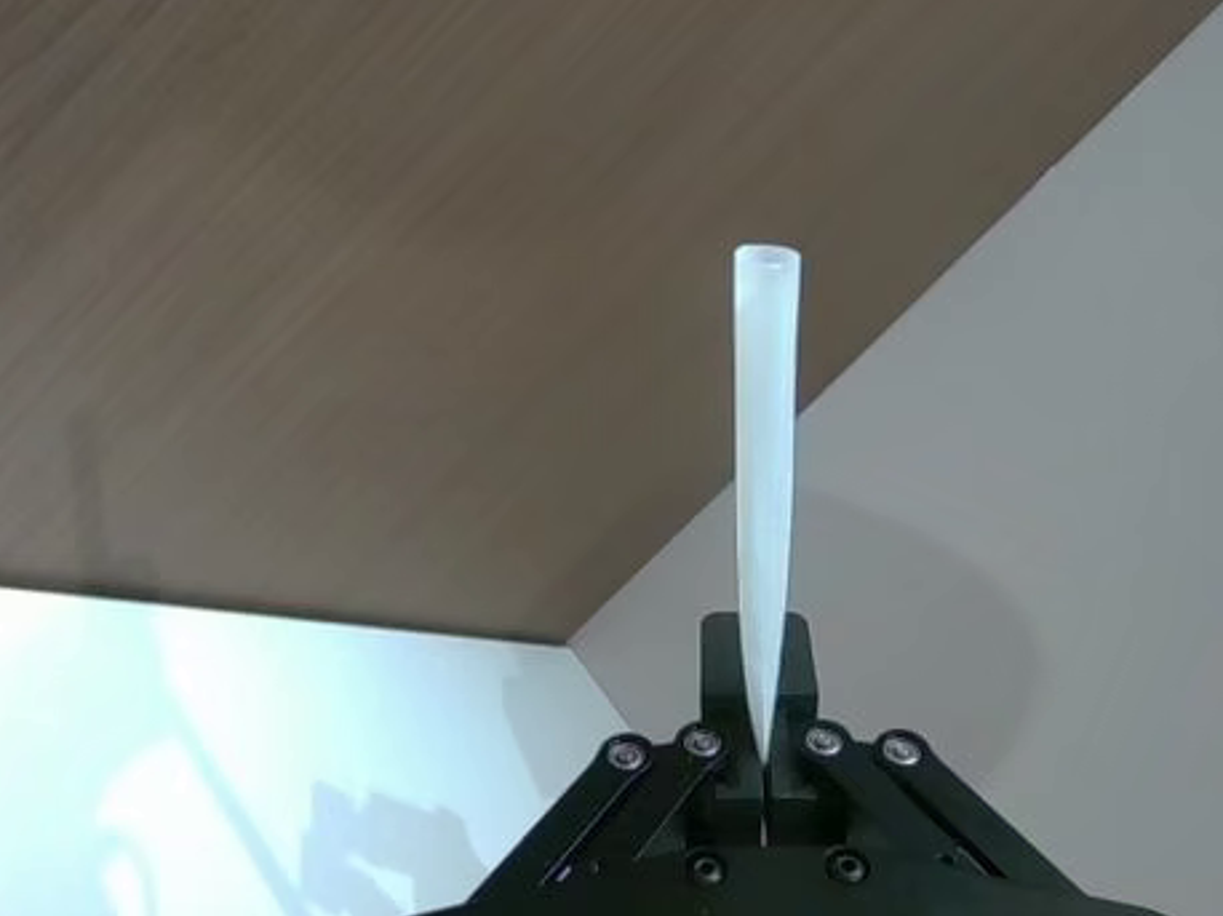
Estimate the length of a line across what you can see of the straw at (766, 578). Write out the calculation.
Actual size ~ 7.5 cm
Edges: (766, 244), (766, 759)
Size in the image = 759 - 244 = 515 px
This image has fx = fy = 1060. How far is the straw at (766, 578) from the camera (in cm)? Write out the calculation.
Depth = focal length * actual size / size in the image = 1060 * 7.5 / 515 = 15.4 cm
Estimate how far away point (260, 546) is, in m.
0.478
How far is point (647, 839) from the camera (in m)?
0.144
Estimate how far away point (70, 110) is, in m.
0.277
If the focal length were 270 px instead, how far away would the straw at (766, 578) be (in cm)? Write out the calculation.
Depth = focal length * actual size / size in the image = 270 * 7.5 / 515 = 3.9 cm
